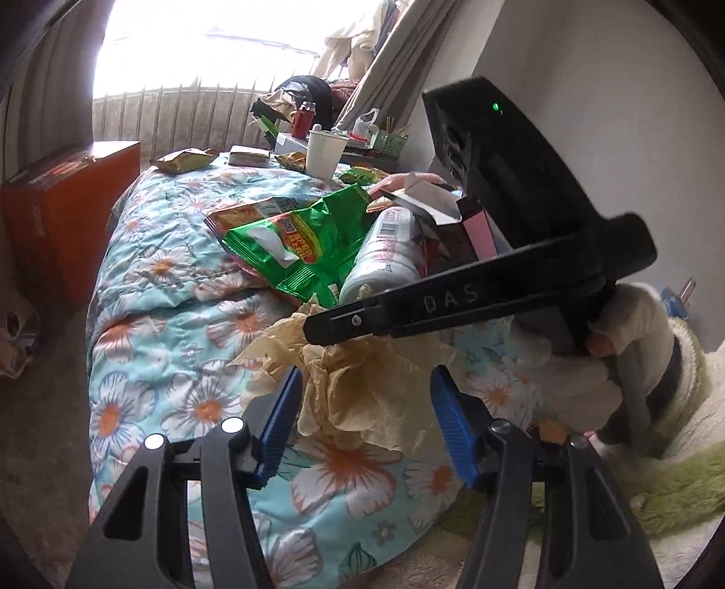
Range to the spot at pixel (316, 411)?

14.2 centimetres or so.

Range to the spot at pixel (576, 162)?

116.9 centimetres or so.

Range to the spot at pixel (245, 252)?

20.8 centimetres or so.

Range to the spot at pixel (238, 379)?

16.7 centimetres or so.

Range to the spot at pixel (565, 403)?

10.8 centimetres or so.

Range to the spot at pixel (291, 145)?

110.2 centimetres or so.

